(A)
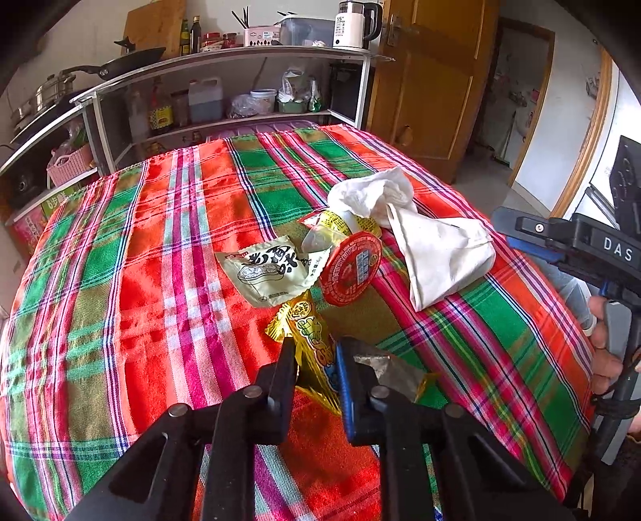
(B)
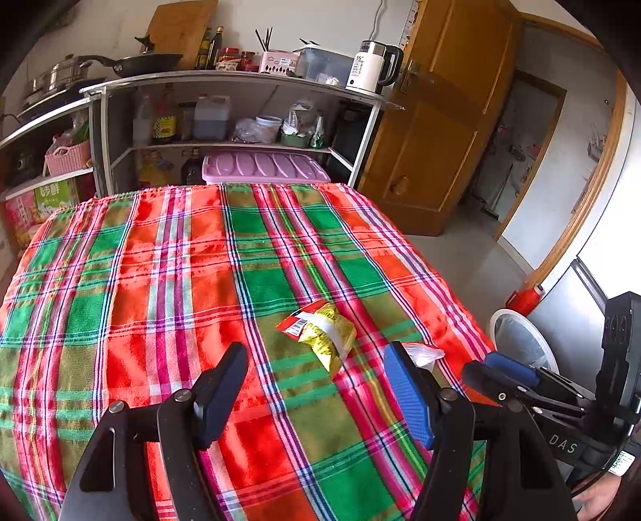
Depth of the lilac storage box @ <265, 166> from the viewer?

0.951 m

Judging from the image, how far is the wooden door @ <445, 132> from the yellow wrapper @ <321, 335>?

1.369 m

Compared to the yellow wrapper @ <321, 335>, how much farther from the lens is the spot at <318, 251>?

0.109 m

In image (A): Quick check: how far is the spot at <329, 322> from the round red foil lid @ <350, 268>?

0.034 m

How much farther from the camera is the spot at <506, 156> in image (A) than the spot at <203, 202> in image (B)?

2.137 m

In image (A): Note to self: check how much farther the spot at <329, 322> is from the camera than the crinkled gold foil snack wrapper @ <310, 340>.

0.035 m

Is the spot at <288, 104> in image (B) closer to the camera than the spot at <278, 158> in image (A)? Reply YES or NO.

NO

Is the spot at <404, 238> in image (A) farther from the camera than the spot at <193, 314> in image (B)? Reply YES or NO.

NO

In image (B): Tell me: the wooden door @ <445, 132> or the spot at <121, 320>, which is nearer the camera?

the spot at <121, 320>

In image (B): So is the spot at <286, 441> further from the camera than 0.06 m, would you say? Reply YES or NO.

YES

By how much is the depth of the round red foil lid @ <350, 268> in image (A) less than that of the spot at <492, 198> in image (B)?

2.718 m

